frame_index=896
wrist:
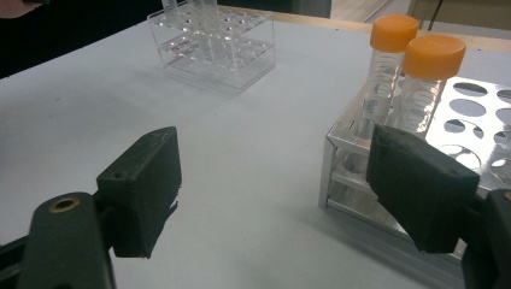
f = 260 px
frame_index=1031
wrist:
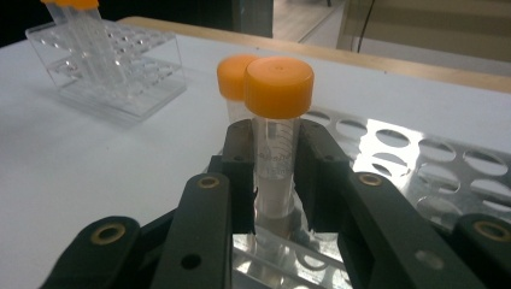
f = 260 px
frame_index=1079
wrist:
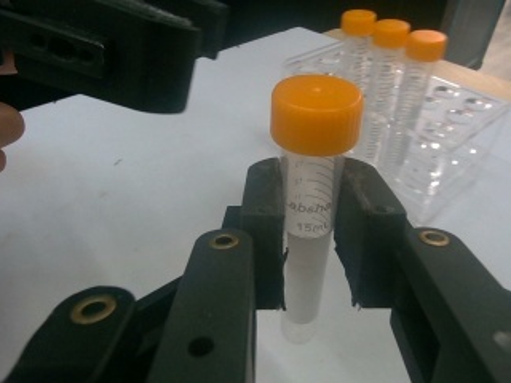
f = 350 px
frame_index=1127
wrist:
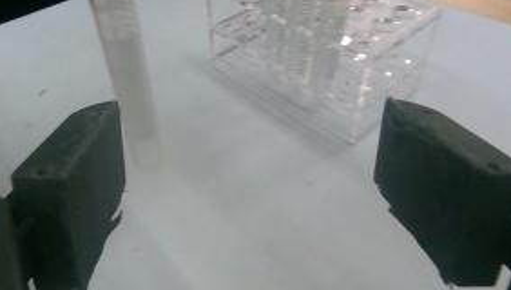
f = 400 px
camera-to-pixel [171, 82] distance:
33 cm
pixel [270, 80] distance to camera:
32 cm
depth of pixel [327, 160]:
27 cm
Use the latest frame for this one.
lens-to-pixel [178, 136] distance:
28 cm
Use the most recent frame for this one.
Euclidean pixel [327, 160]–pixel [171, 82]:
15 cm
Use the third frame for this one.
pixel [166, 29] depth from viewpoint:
9 cm
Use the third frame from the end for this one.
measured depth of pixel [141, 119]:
29 cm
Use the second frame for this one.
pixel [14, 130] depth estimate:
28 cm
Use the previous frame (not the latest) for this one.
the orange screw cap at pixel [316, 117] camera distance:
6 cm
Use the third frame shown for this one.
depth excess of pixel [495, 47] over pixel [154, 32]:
208 cm
